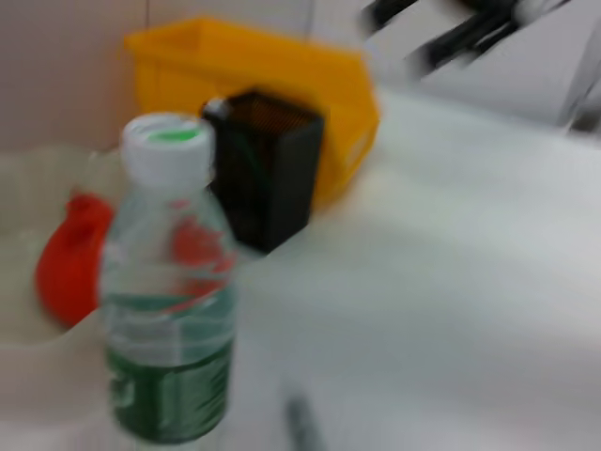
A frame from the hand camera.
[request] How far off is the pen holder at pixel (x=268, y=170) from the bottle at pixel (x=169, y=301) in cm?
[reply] ~20.8 centimeters
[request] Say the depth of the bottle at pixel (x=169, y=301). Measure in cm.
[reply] ~22.3 centimeters
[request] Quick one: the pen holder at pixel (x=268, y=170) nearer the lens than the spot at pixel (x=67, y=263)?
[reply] nope
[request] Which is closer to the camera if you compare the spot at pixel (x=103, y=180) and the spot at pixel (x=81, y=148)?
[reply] the spot at pixel (x=103, y=180)
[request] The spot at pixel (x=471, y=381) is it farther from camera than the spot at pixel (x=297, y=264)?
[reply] nope
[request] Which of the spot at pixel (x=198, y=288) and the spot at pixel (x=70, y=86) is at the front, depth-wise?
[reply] the spot at pixel (x=198, y=288)
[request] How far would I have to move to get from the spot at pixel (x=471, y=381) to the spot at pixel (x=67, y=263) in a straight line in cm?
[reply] ~26.7 centimeters
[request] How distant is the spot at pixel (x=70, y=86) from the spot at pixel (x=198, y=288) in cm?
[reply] ~35.4 centimeters
